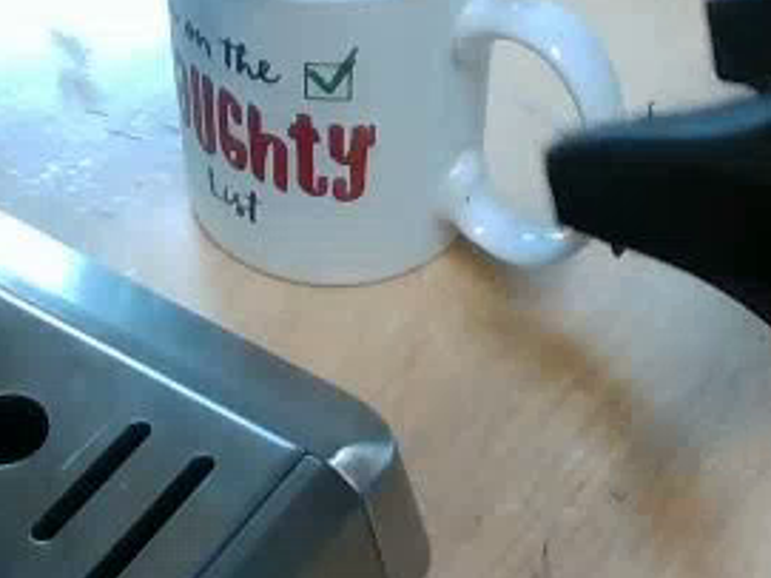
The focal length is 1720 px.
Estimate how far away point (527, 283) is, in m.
0.46
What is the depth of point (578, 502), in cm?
41.0
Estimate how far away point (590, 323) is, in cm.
44.8
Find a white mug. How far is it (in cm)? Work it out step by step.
Pixel: (342, 9)
Endpoints: (176, 54), (575, 17)
Apparent size = sqrt((575 - 176)^2 + (54 - 17)^2) = 401 px
Real size ≈ 9.5 cm
Depth = focal length * real size / apparent size = 1720 * 9.5 / 401 = 40.7 cm
